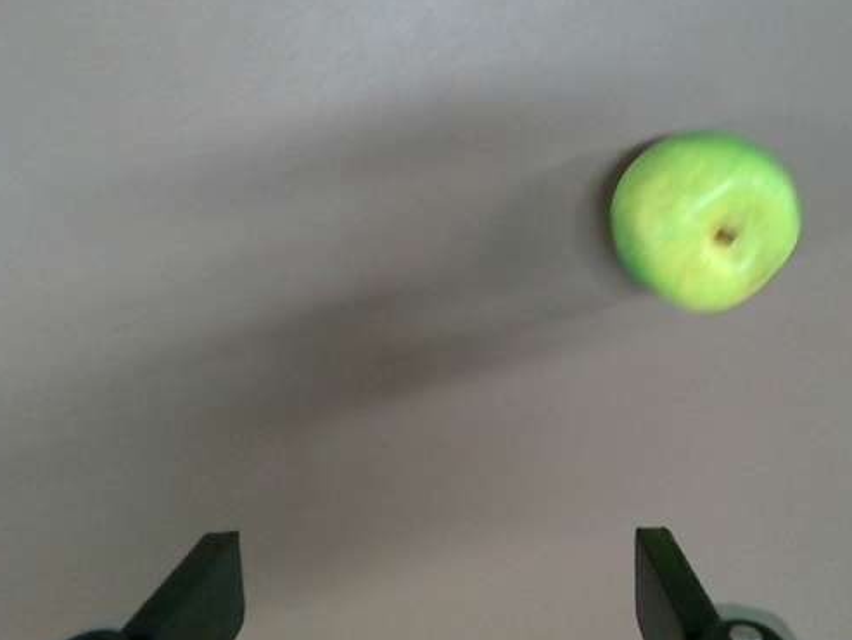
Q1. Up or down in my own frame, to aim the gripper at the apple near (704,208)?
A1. up

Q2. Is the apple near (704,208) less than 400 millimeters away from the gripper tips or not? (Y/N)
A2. Y

